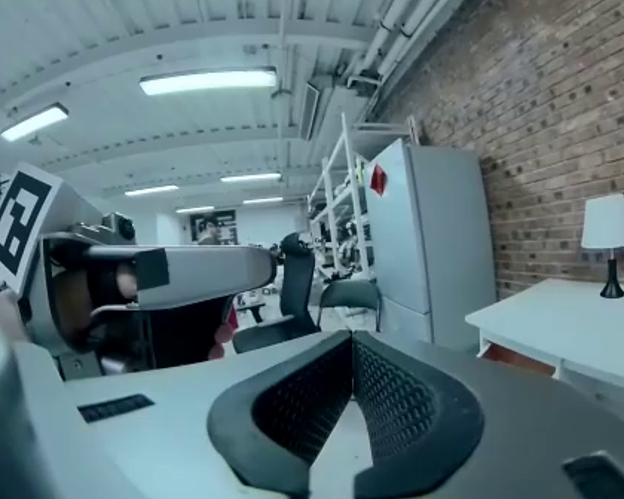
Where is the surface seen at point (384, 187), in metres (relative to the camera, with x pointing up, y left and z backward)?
(0.335, -0.388, -1.149)

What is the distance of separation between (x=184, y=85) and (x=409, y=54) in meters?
1.954

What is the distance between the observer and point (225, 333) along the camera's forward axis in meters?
0.160

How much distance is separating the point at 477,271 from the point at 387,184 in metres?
0.692

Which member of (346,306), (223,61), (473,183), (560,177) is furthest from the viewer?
(223,61)

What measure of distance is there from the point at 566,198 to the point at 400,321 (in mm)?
1059

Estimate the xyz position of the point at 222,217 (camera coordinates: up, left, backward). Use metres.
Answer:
(0.599, 1.791, -4.422)

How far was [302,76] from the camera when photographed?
2082 millimetres

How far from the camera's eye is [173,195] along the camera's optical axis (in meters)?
4.621

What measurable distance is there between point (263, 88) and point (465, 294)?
2834 mm

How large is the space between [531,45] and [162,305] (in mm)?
1537

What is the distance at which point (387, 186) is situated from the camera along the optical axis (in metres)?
1.114

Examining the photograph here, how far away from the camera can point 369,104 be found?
2.088 m

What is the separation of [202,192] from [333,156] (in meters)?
3.567

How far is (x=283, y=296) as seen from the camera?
1.844 m

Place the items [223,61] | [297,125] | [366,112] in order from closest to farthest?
[223,61], [366,112], [297,125]

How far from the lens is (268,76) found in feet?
5.205

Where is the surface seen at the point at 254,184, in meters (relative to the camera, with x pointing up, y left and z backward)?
(1.270, 1.175, -4.438)

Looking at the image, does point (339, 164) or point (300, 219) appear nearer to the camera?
point (339, 164)

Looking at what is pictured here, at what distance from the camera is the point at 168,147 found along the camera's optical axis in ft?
9.913

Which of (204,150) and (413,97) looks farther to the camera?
(204,150)

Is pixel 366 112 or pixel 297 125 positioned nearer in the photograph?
pixel 366 112

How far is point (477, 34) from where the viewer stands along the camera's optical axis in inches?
29.60
